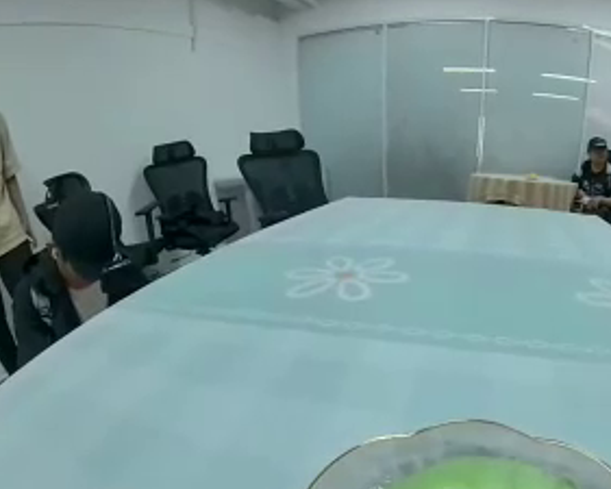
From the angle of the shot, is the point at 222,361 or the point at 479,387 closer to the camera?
the point at 479,387

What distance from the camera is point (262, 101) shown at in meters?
3.794

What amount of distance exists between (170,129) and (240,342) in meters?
3.040

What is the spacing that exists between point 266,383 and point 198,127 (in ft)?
10.823

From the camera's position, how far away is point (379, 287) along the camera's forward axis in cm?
37.3

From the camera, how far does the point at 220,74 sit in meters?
3.343

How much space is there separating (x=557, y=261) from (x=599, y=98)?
3577mm

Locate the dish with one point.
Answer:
(401, 450)

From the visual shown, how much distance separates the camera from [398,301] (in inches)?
13.07

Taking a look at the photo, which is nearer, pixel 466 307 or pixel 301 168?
pixel 466 307

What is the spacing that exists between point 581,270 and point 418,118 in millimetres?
3550

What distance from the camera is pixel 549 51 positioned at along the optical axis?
265.5 cm

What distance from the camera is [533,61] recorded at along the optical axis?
2759mm

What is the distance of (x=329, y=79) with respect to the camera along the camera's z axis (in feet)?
12.956

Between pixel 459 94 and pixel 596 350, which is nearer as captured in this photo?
pixel 596 350

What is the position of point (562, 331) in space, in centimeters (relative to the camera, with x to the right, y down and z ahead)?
(22.0, 6.7, 22.0)

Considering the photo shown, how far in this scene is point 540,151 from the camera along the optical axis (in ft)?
9.439

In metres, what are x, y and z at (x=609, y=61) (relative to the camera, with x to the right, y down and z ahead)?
(2.703, -2.142, 2.339)
